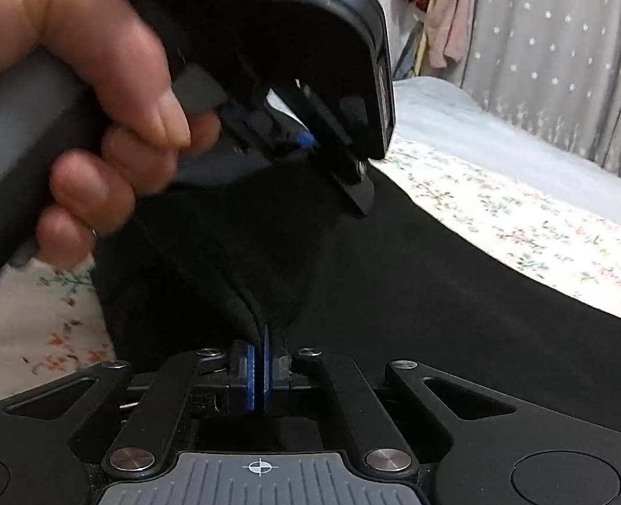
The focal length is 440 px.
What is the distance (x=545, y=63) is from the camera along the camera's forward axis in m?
1.81

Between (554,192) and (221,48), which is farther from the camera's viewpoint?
(554,192)

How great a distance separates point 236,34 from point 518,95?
2.25m

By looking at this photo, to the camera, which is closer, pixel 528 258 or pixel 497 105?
pixel 528 258

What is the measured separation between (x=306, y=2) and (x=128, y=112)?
5.3cm

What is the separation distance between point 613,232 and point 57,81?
60.6 centimetres

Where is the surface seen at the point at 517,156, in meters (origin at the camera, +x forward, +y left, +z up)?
(0.785, -0.414, 0.183)

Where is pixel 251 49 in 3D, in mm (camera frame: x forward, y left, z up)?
(118, 16, 59)

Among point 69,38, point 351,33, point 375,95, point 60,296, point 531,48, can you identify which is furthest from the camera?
point 531,48

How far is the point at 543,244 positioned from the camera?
38.6cm

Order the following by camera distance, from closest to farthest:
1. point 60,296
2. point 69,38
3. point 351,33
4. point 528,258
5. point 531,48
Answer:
point 69,38 < point 351,33 < point 60,296 < point 528,258 < point 531,48

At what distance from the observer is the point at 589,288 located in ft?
1.07

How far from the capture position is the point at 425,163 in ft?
1.71

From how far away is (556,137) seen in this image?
1.89 meters

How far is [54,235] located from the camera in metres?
0.10

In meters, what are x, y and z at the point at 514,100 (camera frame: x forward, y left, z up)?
(1.966, -1.053, 0.749)

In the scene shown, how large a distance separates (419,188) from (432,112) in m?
0.59

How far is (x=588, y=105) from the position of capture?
1742 mm

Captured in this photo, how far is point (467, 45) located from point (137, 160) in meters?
2.32

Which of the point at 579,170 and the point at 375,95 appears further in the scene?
the point at 579,170

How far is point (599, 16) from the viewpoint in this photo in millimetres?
1556

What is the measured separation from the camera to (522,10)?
1778 mm
